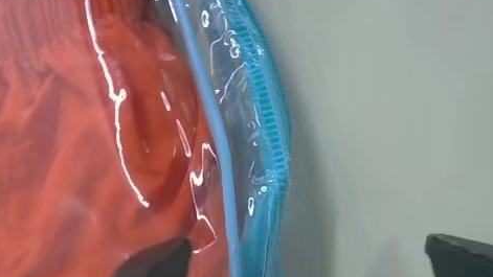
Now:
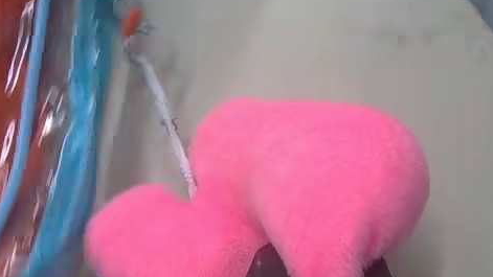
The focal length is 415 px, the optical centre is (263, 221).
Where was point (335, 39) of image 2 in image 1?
out of view
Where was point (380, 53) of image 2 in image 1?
out of view
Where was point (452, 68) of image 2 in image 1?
out of view
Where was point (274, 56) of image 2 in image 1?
out of view
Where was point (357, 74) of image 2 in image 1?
out of view
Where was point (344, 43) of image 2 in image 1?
out of view
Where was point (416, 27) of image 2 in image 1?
out of view
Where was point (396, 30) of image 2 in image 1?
out of view
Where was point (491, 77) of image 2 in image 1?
out of view
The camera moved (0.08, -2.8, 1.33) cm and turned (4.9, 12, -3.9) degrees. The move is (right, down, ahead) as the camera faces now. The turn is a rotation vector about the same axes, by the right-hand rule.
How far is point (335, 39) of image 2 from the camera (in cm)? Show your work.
In image 1: out of view, so can't triangulate
Depth by eye ≈ 17.3 cm
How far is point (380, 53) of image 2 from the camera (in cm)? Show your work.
In image 1: out of view, so can't triangulate
Depth by eye ≈ 16.8 cm
